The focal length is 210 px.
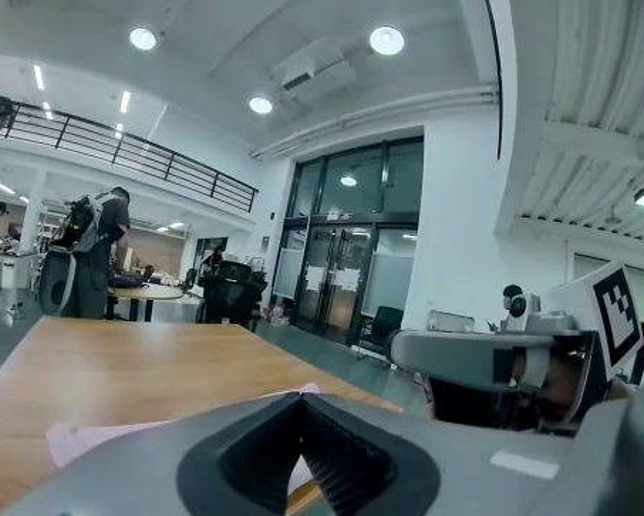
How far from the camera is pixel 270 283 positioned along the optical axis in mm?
5693

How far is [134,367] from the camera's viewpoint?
422 mm

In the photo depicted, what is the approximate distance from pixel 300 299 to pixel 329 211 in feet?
7.483

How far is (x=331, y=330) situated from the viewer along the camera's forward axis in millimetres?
4453

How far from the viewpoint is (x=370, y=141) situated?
4.833 metres

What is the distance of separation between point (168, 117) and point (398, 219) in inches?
242.20

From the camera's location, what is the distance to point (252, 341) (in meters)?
0.950

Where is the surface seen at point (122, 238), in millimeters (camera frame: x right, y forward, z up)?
(-1494, 1251, 207)

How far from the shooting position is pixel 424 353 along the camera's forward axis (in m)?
0.119

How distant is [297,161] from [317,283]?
3.733 m

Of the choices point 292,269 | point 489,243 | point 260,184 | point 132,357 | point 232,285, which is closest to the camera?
point 132,357

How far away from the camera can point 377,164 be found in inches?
190.13

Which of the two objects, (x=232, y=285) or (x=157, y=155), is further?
(x=157, y=155)

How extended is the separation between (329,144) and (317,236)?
234.7 centimetres

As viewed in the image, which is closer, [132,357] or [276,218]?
[132,357]

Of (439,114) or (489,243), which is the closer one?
(489,243)

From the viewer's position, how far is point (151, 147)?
408.1 centimetres

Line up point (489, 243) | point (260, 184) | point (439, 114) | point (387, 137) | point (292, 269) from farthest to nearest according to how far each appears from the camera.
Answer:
point (260, 184), point (292, 269), point (387, 137), point (439, 114), point (489, 243)

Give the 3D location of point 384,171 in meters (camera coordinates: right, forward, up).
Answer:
(1.368, 4.592, 1.897)

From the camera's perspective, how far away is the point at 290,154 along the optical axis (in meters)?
6.020

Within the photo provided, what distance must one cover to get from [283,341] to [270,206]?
3922 mm

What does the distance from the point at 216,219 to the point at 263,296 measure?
2490 millimetres

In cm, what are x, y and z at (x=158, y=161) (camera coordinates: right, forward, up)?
(-380.7, 418.3, 247.7)
